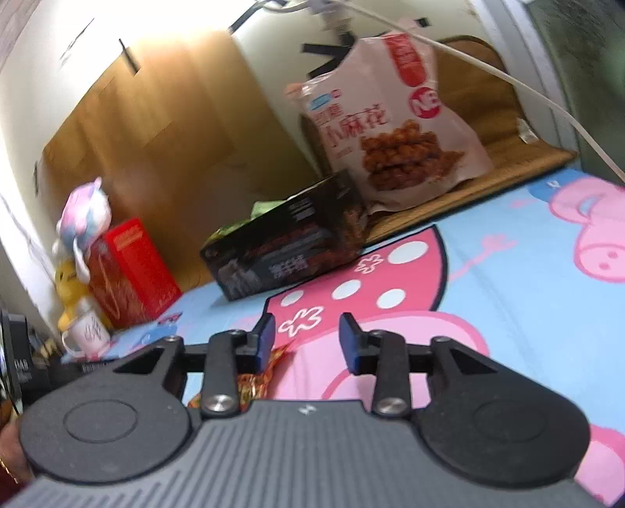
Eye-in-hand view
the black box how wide 8.6 centimetres
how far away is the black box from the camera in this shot 31.0 centimetres
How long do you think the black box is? 21.7 centimetres
